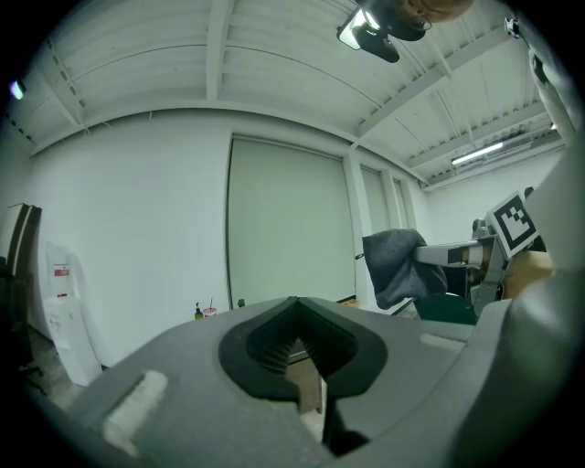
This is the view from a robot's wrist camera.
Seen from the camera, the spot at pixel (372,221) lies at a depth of 1.80 m.
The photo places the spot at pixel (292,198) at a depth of 1.37 m.
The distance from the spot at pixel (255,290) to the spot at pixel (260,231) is 0.52 m.
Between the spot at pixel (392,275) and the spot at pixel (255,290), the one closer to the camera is the spot at pixel (392,275).
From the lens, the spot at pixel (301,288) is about 1.29 m away.
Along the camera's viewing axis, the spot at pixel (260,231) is 1.22 m out.
